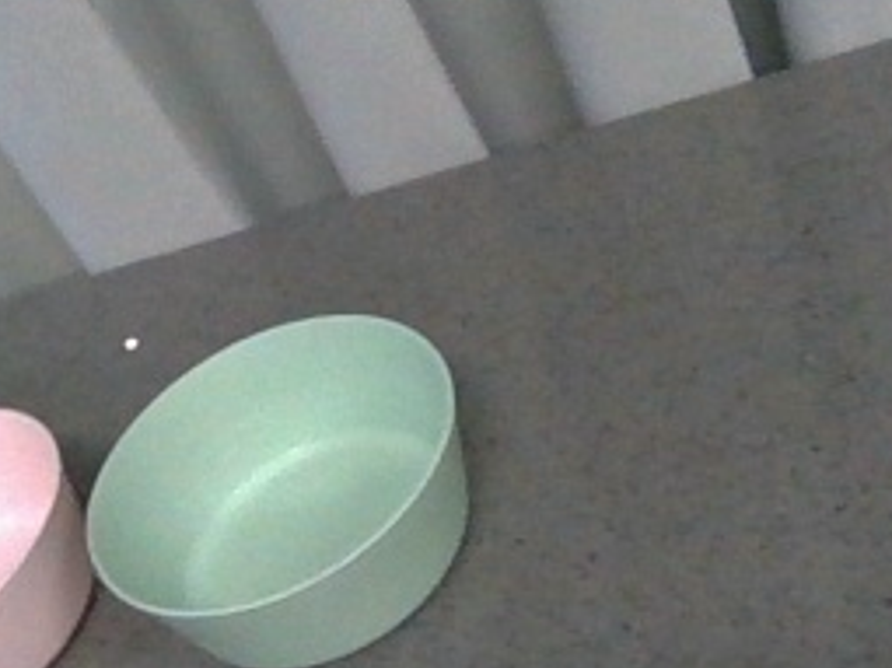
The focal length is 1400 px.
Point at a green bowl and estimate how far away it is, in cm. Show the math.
Pixel: (281, 501)
Edge pixels: (89, 521), (464, 472)
Apparent size = √((464 - 89)² + (521 - 472)²) = 378 px
Actual size ≈ 11.5 cm
Depth = focal length × actual size / apparent size = 1400 × 11.5 / 378 = 42.6 cm
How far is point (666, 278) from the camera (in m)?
0.471
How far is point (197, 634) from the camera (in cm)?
39.0
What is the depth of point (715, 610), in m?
0.365
